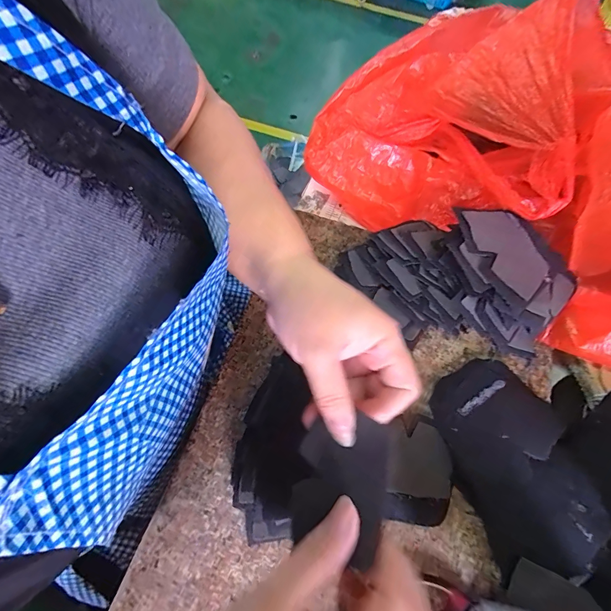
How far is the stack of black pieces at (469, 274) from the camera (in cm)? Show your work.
Endpoints: (335, 268), (574, 290)
Physical size ≈ 22.3 cm
Size in the image = √((574 − 335)² + (290 − 268)²) = 240 px
Focal length ≈ 340 px
Depth = focal length × physical size ÷ size in the image = 340 × 22.3 ÷ 240 = 31.6 cm
